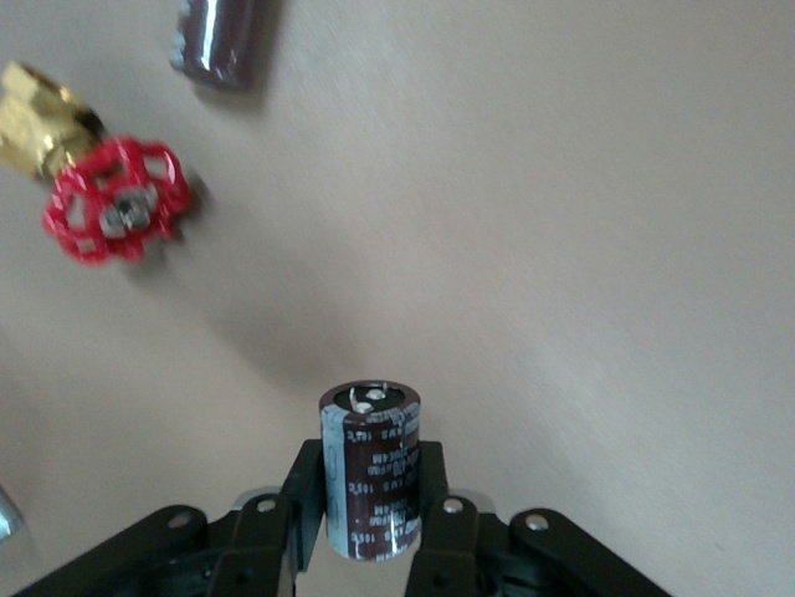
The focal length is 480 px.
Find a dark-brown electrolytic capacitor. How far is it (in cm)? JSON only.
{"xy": [370, 467], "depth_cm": 13.3}
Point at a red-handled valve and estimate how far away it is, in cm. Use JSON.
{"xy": [118, 199], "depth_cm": 16.2}
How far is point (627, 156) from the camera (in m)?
0.203
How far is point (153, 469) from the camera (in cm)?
22.1
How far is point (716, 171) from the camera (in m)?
0.205
